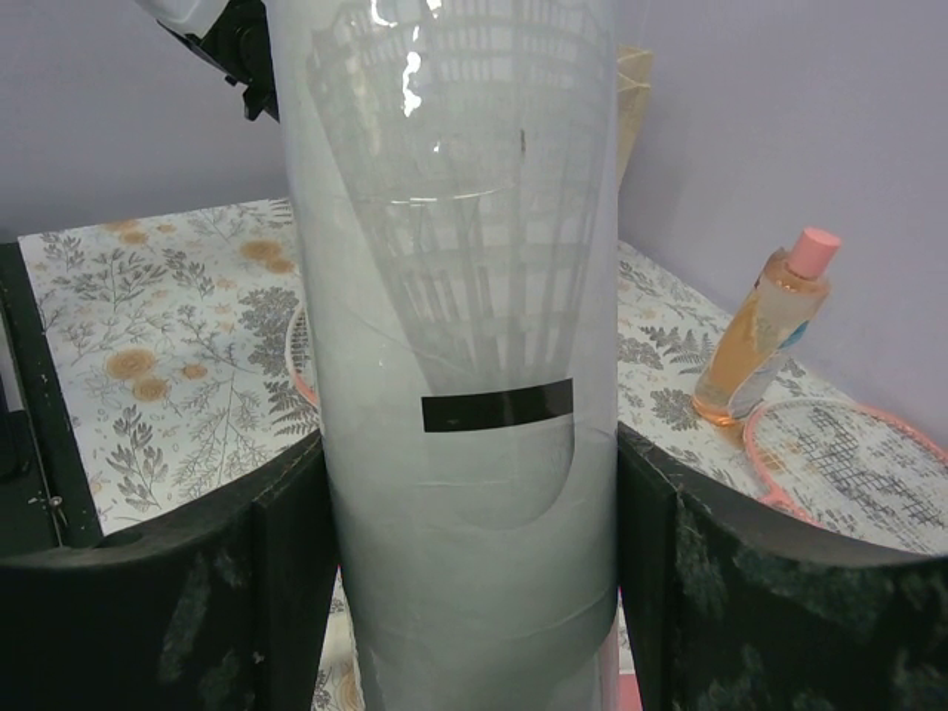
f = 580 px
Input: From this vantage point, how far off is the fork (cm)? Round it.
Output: not in frame
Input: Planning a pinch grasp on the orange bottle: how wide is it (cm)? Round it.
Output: 5
